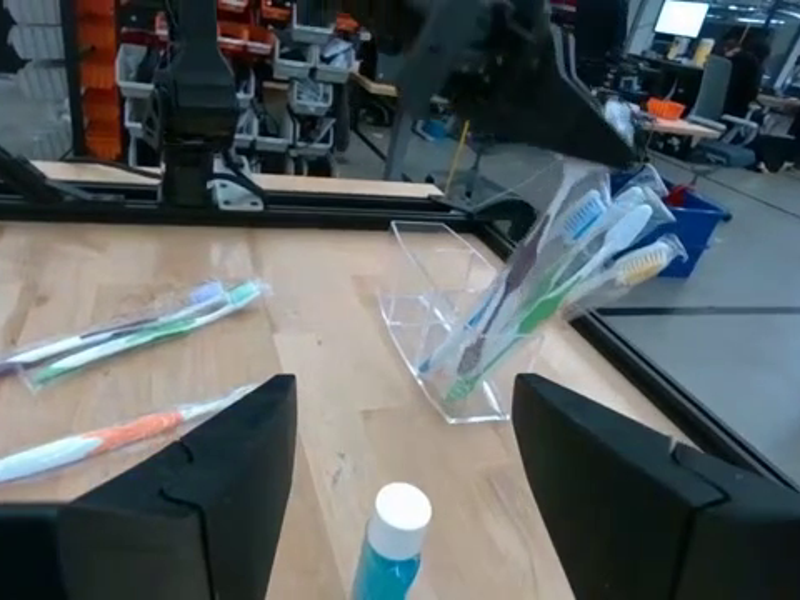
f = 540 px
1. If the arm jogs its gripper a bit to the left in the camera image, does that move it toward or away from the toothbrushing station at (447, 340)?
Away from
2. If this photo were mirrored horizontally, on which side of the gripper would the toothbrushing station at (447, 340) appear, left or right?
Left
